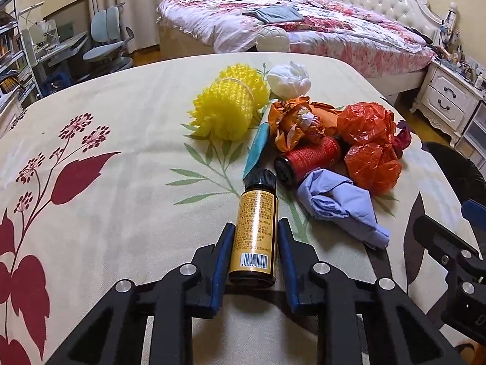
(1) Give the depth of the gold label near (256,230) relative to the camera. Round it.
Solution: Approx. 11 cm.
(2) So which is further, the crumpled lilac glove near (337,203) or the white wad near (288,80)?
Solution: The white wad.
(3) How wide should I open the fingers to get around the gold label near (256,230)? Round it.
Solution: Approx. 2 cm.
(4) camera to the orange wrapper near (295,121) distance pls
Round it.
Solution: Approx. 15 cm.
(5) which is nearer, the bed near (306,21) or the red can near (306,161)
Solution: The red can.
